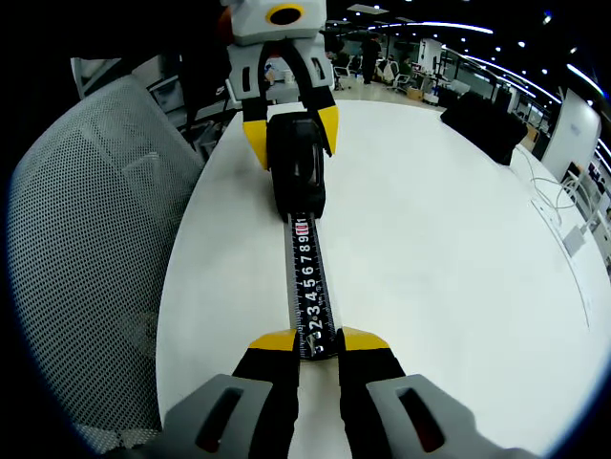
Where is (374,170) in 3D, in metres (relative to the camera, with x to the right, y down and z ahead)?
(0.079, -0.082, 0.239)

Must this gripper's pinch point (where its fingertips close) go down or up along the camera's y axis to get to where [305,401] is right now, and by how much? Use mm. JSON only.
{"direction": "down", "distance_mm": 42}

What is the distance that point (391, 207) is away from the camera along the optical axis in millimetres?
198

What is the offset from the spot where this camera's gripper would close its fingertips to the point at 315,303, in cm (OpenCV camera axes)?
(-0.2, -1.7, 0.2)

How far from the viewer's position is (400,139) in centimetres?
30.7

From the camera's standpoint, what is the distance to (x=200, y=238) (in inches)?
6.98

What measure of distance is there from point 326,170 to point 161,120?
238mm

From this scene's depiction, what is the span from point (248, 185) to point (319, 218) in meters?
0.099

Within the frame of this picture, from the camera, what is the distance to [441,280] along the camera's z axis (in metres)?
0.144

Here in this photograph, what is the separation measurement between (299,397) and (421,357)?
0.087 meters

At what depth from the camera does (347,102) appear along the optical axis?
446mm

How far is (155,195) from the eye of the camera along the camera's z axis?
17.8cm

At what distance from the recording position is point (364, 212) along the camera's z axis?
0.193 meters

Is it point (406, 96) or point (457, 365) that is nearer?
point (457, 365)

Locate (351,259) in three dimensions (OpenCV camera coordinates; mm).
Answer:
(32, 19, 161)

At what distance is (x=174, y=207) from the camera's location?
205mm

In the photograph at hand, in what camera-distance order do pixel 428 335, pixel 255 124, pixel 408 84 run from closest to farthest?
pixel 428 335, pixel 255 124, pixel 408 84

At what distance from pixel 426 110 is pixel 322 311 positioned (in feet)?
2.146

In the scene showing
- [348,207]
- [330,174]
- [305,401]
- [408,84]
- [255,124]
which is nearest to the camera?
[305,401]

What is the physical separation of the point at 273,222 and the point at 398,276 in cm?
12.1

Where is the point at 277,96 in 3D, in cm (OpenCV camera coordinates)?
(-17.2, -67.9, 81.3)

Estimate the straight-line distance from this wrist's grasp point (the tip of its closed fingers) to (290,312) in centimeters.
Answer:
2.2

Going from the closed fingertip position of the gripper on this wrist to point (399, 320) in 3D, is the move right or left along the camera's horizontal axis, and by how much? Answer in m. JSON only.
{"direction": "right", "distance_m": 0.058}

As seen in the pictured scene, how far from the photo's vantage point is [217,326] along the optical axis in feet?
0.415

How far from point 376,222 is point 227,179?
186 millimetres

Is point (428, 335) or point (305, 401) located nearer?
point (305, 401)
